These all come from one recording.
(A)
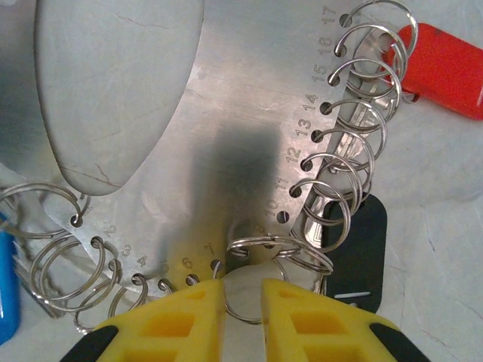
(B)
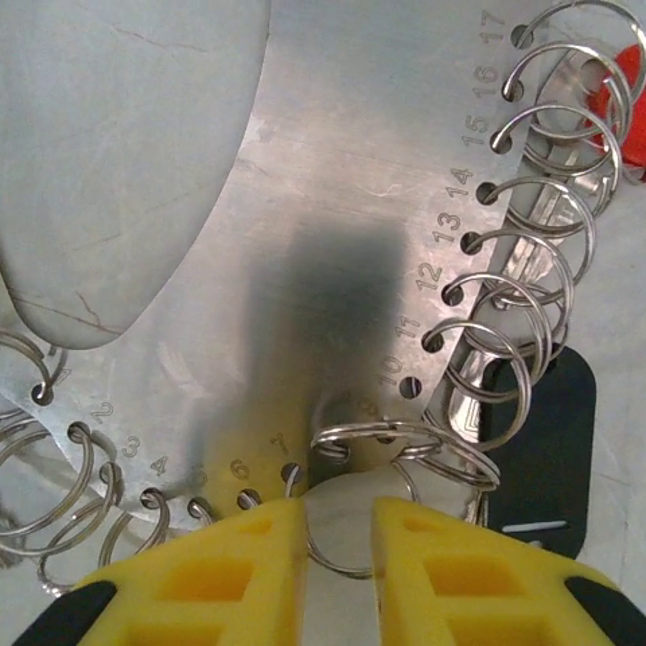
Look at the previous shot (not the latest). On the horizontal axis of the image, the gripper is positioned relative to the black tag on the left.
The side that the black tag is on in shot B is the right.
